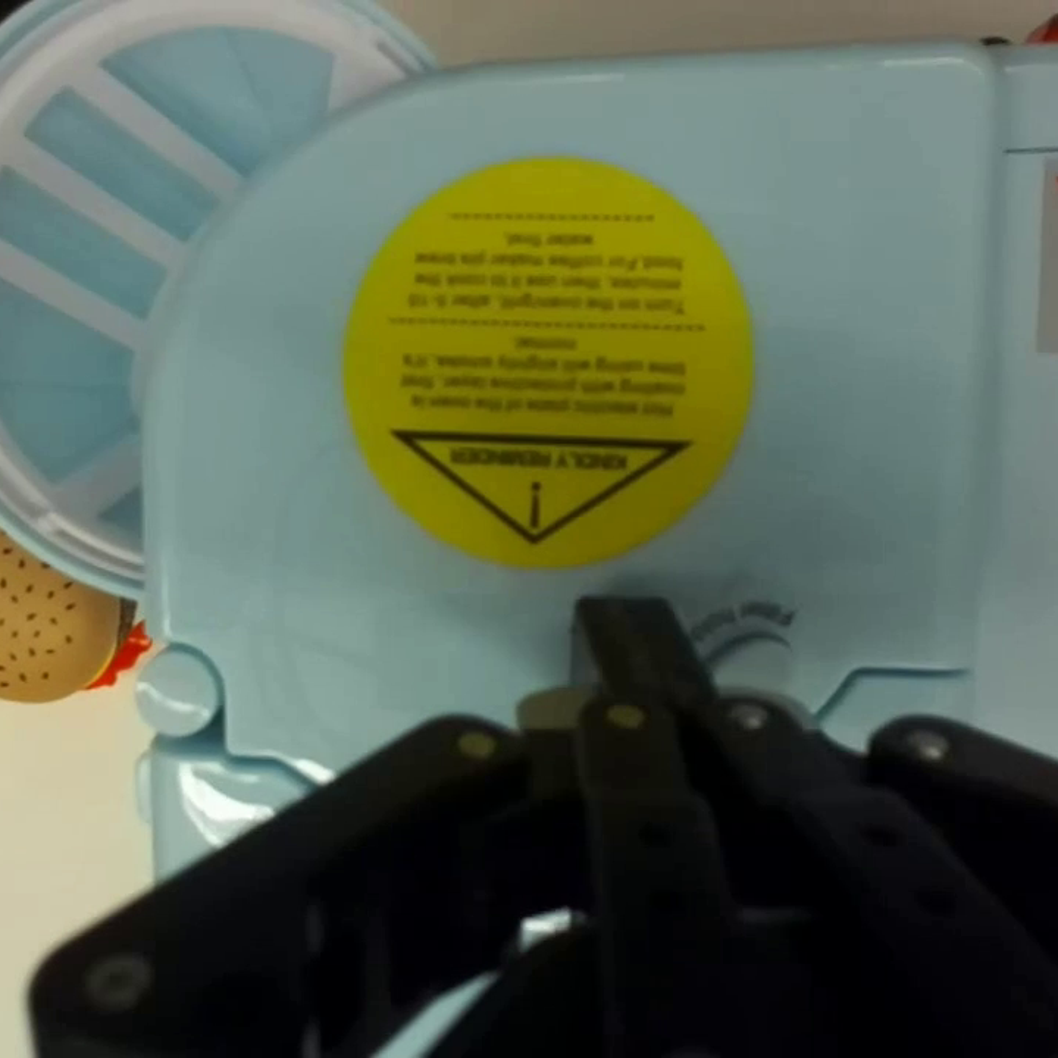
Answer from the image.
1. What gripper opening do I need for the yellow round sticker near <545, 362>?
approx. 0.065 meters
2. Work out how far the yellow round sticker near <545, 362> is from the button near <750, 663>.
approx. 0.059 meters
